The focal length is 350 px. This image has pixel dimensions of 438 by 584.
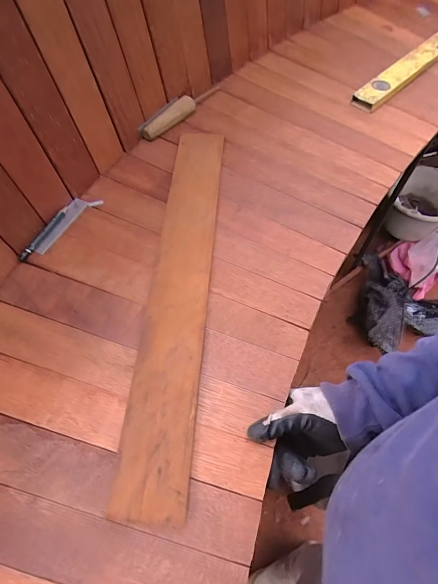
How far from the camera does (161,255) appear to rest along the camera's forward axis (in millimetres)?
515

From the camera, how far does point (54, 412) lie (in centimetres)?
40.6

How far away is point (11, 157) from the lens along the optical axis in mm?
458

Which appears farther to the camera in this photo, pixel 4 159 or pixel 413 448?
pixel 4 159

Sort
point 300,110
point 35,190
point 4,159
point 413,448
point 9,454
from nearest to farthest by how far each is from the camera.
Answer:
1. point 413,448
2. point 9,454
3. point 4,159
4. point 35,190
5. point 300,110

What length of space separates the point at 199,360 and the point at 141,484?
5.75 inches

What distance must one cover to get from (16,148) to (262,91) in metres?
0.49

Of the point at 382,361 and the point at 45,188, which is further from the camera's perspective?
the point at 45,188

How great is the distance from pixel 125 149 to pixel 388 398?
1.860 feet

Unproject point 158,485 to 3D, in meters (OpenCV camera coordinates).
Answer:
(-0.062, 0.199, 0.360)

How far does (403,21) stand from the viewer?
31.78 inches

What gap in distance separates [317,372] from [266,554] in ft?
1.90

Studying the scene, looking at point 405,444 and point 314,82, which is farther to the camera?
point 314,82

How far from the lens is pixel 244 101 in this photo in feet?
2.29

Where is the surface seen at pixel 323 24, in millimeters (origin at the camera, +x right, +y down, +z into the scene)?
(249, -639, 837)

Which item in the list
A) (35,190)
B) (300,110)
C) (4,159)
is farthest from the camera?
(300,110)

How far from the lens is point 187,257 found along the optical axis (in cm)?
50.8

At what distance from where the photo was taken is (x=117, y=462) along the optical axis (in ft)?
1.23

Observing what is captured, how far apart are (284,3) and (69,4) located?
0.55 meters

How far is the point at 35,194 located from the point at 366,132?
57.7 cm

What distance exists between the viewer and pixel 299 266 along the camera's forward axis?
0.50 meters

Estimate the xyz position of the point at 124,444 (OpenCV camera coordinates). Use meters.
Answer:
(-0.104, 0.166, 0.383)

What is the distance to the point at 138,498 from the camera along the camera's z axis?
35.5 centimetres
